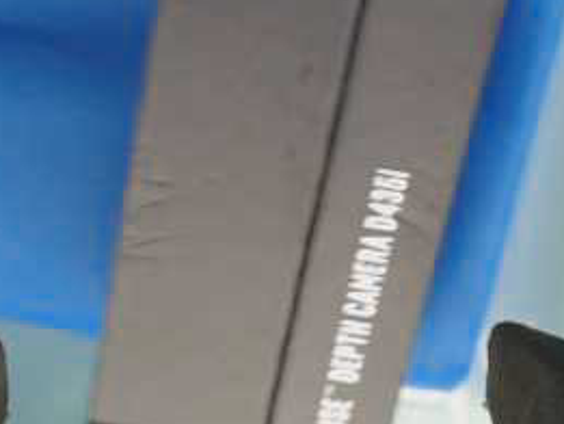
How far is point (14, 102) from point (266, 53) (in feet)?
0.372

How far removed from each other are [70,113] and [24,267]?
0.039m

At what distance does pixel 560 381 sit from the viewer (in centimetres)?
13.0

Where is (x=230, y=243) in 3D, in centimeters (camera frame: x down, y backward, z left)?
(0.5, -22.8, 0.8)

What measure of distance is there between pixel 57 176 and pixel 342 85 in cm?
11.9

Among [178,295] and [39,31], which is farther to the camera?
[39,31]

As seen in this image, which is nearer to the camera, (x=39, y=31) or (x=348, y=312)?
(x=348, y=312)

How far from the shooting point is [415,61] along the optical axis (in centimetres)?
21.7

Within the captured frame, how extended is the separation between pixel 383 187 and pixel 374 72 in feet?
0.060

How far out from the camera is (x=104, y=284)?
1.083ft

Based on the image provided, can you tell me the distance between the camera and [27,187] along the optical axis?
1.054ft

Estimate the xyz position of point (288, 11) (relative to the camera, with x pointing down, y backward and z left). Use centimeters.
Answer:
(-3.0, -21.6, -0.1)

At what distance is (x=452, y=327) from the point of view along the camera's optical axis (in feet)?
1.073

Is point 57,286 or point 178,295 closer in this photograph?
point 178,295

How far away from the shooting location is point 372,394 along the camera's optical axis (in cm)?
23.5

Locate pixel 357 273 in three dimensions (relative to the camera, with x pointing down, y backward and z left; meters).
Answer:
(0.010, -0.228, -0.012)

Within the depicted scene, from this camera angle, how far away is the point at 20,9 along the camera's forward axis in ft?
1.015

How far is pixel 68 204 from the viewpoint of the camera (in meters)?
0.323

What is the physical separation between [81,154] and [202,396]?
0.323ft

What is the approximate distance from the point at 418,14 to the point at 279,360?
61 mm

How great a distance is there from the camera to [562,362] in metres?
0.135
